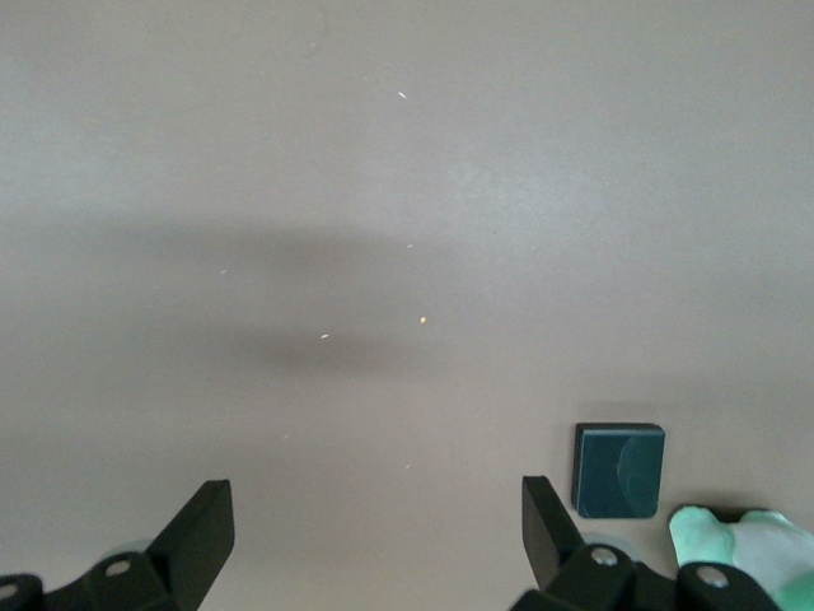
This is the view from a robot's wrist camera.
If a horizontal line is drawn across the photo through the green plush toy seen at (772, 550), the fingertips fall above it.
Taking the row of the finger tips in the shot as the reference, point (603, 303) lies above it.
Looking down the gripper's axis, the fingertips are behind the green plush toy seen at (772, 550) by 18 cm.
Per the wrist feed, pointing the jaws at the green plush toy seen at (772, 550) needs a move down.
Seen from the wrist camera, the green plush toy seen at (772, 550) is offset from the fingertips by 28 cm right.
